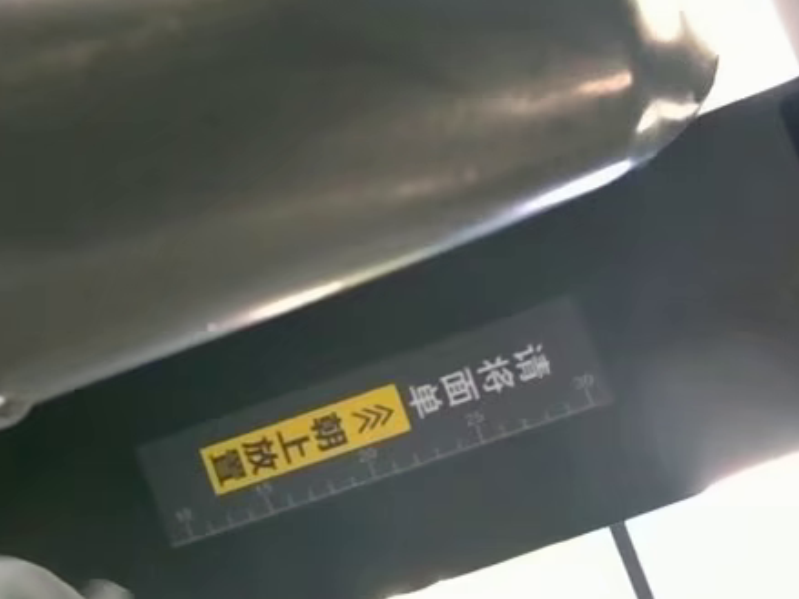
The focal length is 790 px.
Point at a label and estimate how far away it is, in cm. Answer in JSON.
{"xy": [333, 430], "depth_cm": 34.2}
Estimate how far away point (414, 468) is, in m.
0.34
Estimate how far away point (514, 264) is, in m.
0.33
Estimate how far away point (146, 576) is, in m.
0.35
